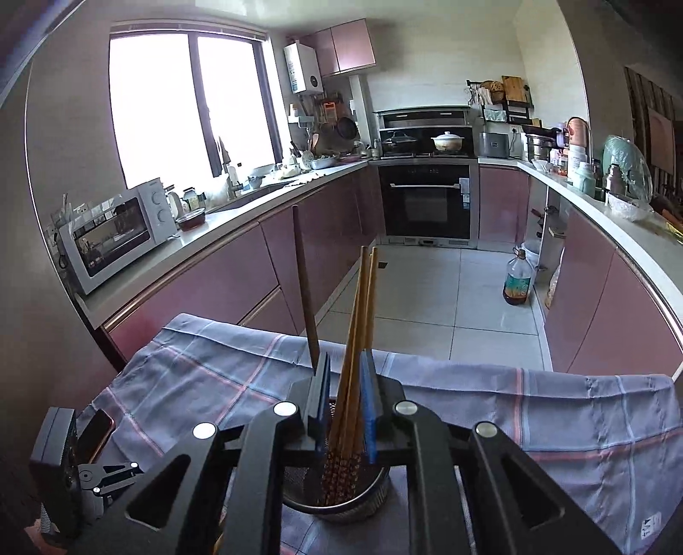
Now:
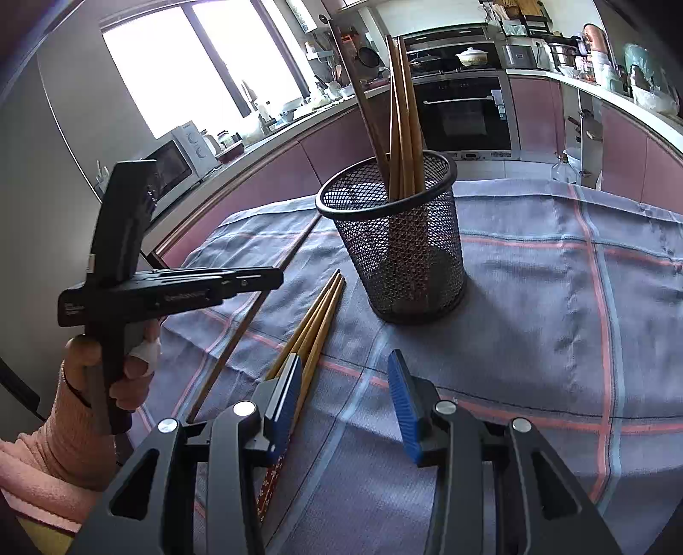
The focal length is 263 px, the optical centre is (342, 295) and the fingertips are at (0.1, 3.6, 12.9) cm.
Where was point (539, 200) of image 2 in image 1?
[482, 397]
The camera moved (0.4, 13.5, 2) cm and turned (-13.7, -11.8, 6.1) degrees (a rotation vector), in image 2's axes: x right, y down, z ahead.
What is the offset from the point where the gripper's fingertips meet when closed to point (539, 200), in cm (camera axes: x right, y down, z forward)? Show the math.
Same point in image 1: (482, 397)
Lens distortion: too large to triangulate
Depth ~ 20.5 cm
Right of the camera ~ 20.7 cm
Down from the camera ~ -10.1 cm
Offset = (right, down, depth) - fingertips = (20.7, -10.1, 20.5) - (0.1, 3.6, 12.9) = (20.6, -13.7, 7.6) cm
Between the fingers? no
